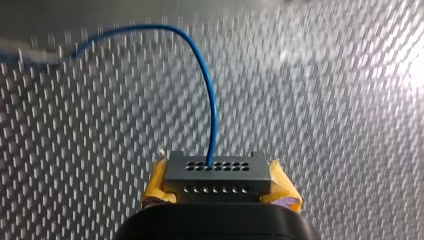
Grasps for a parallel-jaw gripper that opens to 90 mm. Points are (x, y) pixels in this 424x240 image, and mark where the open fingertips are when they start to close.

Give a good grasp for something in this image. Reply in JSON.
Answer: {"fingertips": [[174, 43], [184, 25]]}

